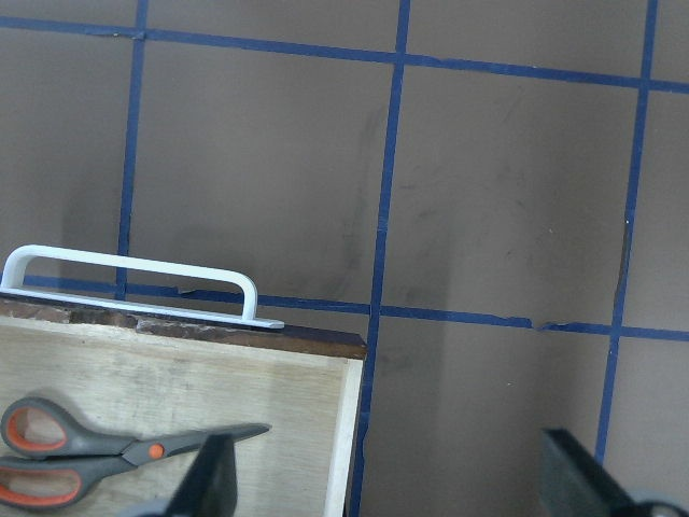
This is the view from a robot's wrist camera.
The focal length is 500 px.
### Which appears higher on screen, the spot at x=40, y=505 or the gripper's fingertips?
the gripper's fingertips

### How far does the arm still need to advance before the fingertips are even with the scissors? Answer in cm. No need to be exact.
19

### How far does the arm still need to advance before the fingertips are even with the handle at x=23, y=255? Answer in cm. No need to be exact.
17

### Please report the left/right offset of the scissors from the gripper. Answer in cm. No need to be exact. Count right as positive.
-21

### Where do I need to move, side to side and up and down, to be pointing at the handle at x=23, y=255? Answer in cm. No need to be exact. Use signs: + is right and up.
[-23, +4]

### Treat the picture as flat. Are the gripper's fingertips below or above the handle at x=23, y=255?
below

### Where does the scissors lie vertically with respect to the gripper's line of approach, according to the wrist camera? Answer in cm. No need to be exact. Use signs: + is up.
-10

